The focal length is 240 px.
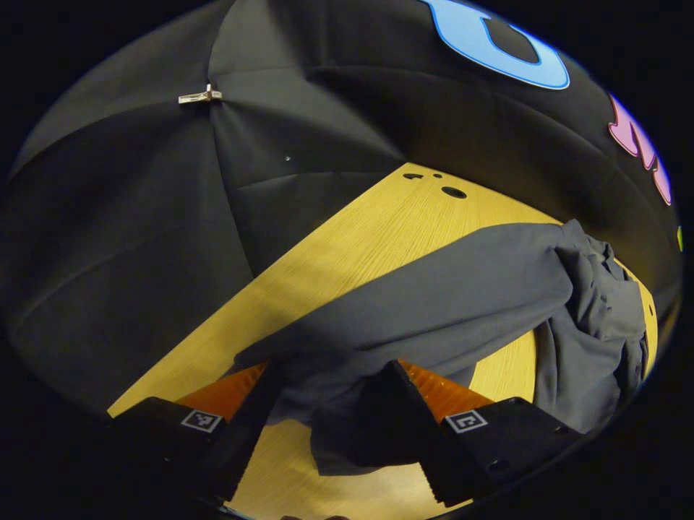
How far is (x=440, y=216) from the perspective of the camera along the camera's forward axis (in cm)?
35.0

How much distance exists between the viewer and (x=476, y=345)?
0.542 feet

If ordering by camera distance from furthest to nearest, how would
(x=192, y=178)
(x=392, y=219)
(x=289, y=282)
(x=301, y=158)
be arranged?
(x=301, y=158), (x=192, y=178), (x=392, y=219), (x=289, y=282)

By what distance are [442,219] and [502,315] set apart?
0.664 feet

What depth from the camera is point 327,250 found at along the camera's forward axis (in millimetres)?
271

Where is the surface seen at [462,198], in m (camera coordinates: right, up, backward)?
(0.234, 0.143, -0.414)

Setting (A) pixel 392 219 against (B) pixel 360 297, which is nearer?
(B) pixel 360 297

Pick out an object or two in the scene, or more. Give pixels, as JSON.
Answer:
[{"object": "metal clip", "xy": [200, 97]}]

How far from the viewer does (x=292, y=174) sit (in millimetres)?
521

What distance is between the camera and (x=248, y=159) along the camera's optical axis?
0.442m

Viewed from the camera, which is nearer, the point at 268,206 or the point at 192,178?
the point at 192,178

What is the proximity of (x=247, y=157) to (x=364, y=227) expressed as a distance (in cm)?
34.6

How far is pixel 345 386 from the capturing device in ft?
0.448

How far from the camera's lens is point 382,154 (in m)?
0.523

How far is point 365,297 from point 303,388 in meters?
0.108

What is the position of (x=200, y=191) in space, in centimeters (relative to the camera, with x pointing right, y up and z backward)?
(-31.0, 17.0, -40.5)

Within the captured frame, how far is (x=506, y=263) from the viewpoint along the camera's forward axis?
26.2 cm

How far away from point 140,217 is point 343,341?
467 millimetres
